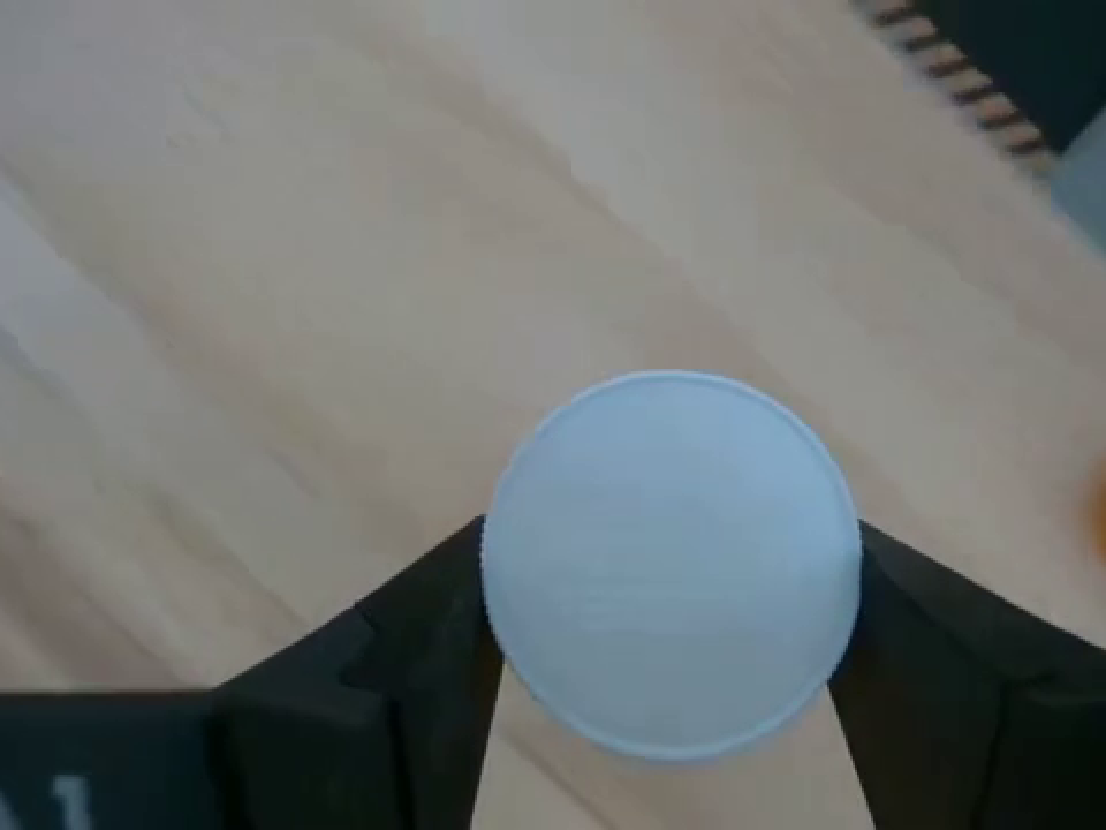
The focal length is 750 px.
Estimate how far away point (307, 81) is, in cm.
19.3
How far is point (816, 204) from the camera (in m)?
0.198
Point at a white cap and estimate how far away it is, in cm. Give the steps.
Pixel: (671, 554)
Edge pixels: (671, 372), (671, 759)
Span in pixels = 759 − 372 = 387 px
Physical span ≈ 4.6 cm
Depth = focal length × physical span / span in pixels = 750 × 4.6 / 387 = 8.9 cm
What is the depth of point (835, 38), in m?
0.202
